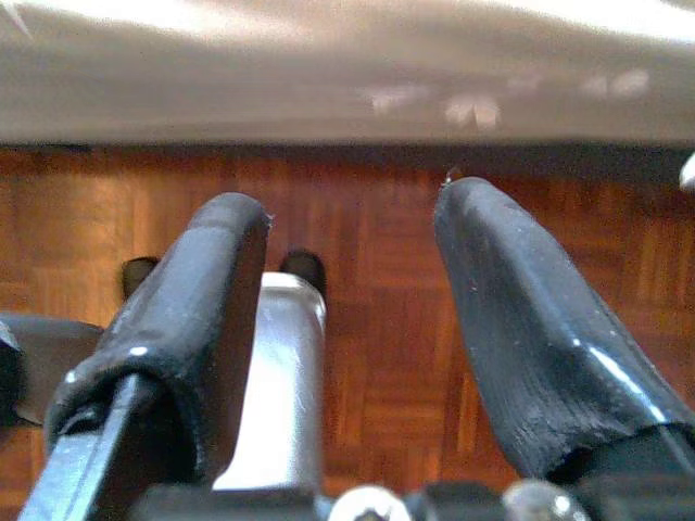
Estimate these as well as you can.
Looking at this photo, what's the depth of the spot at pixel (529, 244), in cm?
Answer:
6.7cm
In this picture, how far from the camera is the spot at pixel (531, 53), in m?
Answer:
0.228m
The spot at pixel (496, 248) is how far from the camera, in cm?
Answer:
6.9cm
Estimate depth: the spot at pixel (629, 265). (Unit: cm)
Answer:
70.4cm
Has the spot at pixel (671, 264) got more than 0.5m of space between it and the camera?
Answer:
yep
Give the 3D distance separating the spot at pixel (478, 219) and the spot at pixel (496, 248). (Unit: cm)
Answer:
1.0cm
